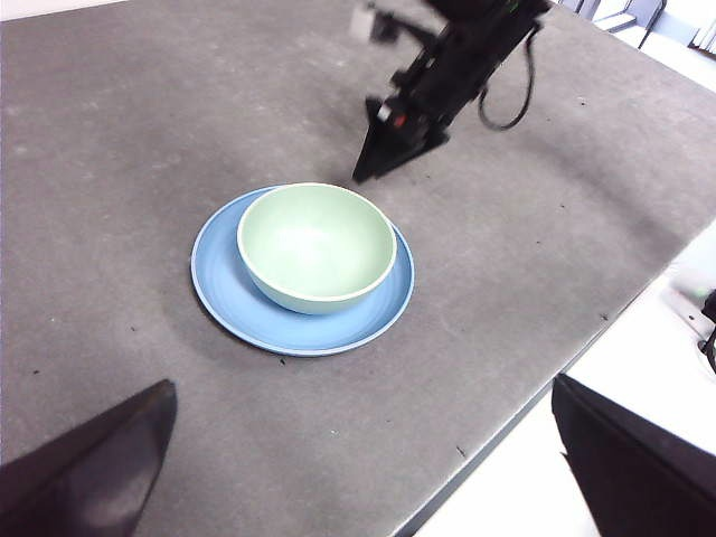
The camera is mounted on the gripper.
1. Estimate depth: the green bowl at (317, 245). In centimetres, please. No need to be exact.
49 centimetres
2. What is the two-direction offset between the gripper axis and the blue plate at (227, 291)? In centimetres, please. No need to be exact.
12 centimetres to the left, 10 centimetres down
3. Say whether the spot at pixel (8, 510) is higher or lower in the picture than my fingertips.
lower
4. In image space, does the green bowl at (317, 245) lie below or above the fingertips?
above
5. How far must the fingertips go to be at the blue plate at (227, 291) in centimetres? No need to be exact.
34 centimetres
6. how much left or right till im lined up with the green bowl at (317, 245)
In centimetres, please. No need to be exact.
5 centimetres to the left
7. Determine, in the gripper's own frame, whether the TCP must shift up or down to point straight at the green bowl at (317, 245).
down
